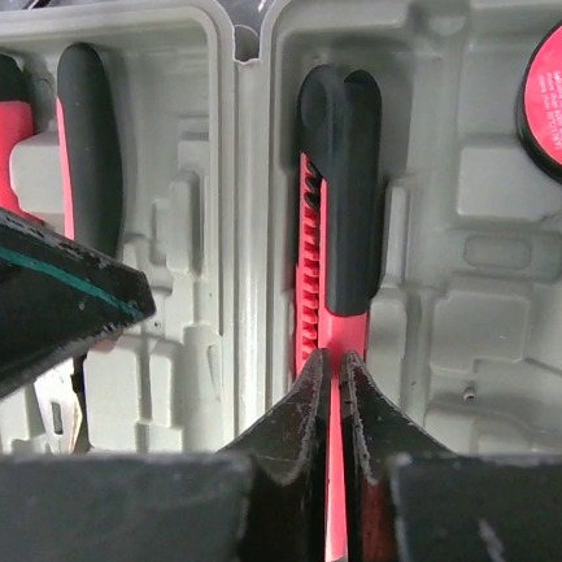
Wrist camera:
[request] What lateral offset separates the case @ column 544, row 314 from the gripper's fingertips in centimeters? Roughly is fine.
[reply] 6 cm to the right.
